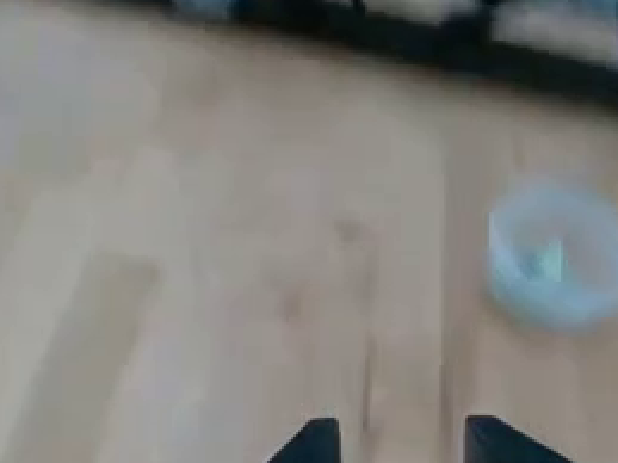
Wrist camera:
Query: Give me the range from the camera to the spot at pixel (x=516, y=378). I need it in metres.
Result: 0.484 metres
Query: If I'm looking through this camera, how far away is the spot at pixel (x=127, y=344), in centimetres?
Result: 45.6 centimetres
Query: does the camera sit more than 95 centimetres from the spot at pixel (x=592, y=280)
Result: no
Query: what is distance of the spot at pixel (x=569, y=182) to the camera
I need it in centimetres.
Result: 63.3 centimetres
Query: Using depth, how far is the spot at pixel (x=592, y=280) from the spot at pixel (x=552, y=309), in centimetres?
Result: 4.1 centimetres
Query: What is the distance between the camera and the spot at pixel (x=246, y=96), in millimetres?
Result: 642 millimetres
